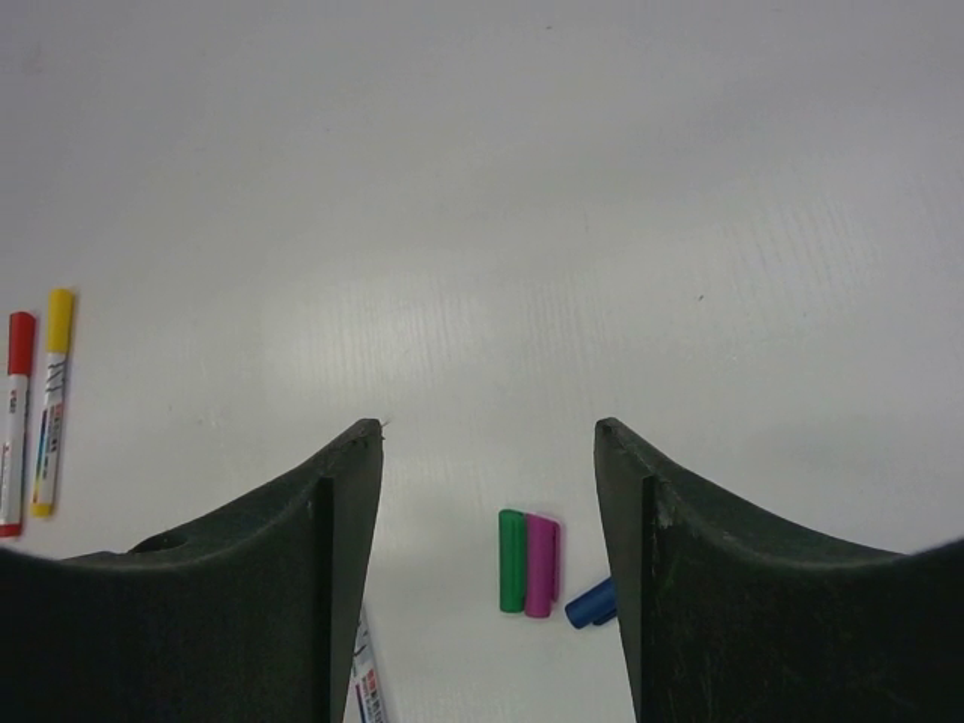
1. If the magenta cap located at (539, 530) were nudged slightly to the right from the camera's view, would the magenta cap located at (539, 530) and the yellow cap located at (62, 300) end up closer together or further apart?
Further apart
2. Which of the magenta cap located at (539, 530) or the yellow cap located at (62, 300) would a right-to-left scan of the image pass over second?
The yellow cap
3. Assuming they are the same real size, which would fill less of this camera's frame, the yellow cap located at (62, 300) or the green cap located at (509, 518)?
The yellow cap
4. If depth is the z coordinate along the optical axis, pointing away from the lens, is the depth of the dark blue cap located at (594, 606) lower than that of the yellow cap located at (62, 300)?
Yes
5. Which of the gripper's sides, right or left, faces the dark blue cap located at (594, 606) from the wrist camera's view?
Right
